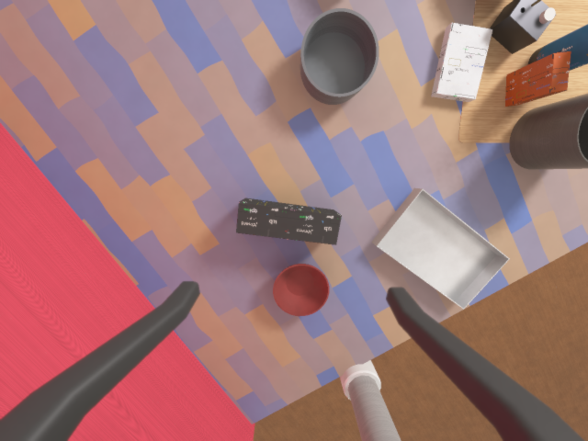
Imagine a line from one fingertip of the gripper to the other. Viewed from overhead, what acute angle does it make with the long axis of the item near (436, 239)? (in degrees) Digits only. 34
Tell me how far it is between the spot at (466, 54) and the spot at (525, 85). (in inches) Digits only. 4.6
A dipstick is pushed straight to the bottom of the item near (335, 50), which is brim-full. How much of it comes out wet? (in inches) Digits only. 1.9
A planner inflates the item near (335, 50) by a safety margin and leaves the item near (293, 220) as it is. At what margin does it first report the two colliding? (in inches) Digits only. 7.6
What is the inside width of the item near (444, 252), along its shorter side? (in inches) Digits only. 5.4
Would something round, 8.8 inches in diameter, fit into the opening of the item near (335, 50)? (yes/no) No.
